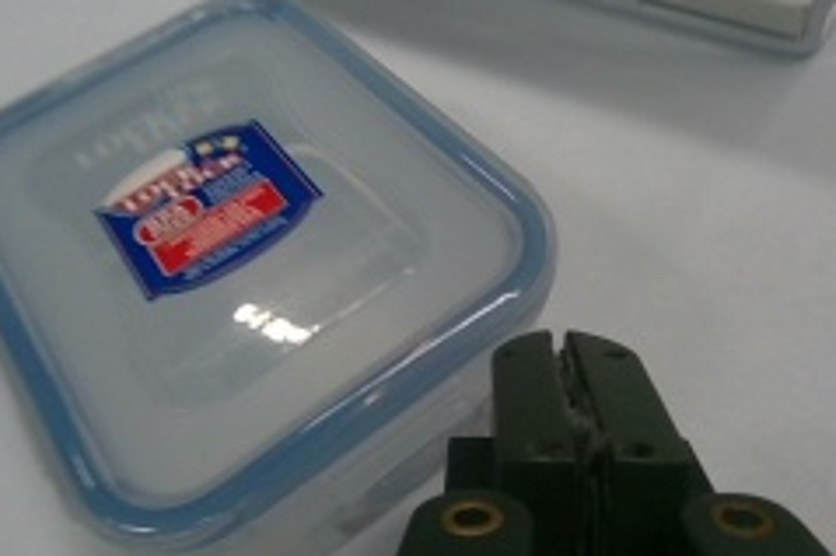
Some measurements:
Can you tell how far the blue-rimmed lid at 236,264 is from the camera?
14.4cm.

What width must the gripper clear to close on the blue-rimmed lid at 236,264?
9.3cm.

